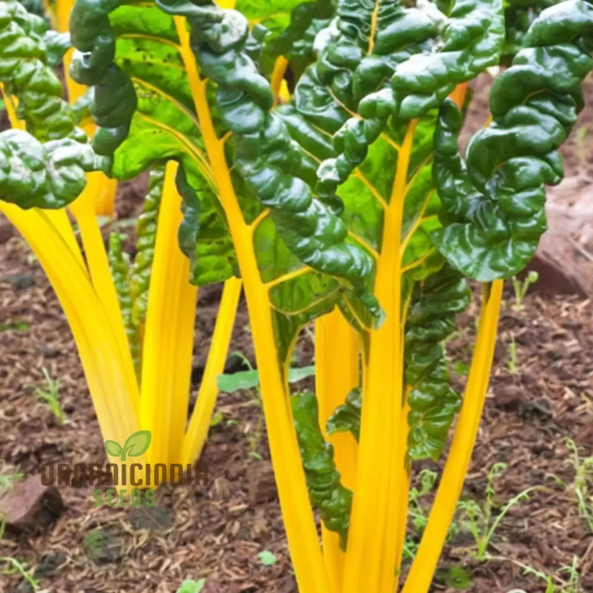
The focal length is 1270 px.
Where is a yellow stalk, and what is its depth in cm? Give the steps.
Pixel: (168, 334)
Edge pixels: (163, 462), (173, 160)
Span in the image = √((173 − 163)² + (462 − 160)²) = 302 px
Physical span ≈ 21.6 cm
Depth = focal length × physical span / span in the image = 1270 × 21.6 / 302 = 90.8 cm
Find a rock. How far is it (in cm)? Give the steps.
Pixel: (149, 517)
Edge pixels: (127, 516), (170, 518)
Span in the image = √((170 − 127)² + (518 − 516)²) = 43 px
Physical span ≈ 3.1 cm
Depth = focal length × physical span / span in the image = 1270 × 3.1 / 43 = 91.6 cm
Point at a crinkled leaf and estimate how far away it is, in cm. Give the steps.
Pixel: (431, 360)
Edge pixels: (424, 458), (445, 264)
Span in the image = √((445 − 424)² + (458 − 264)²) = 195 px
Physical span ≈ 11.2 cm
Depth = focal length × physical span / span in the image = 1270 × 11.2 / 195 = 72.9 cm
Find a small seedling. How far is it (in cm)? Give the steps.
Pixel: (484, 513)
Edge pixels: (473, 554), (505, 463)
Span in the image = √((505 − 473)² + (554 − 463)²) = 96 px
Physical span ≈ 6.7 cm
Depth = focal length × physical span / span in the image = 1270 × 6.7 / 96 = 88.6 cm
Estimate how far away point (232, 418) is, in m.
1.015
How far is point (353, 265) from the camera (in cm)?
64.5
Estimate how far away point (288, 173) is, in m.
0.639
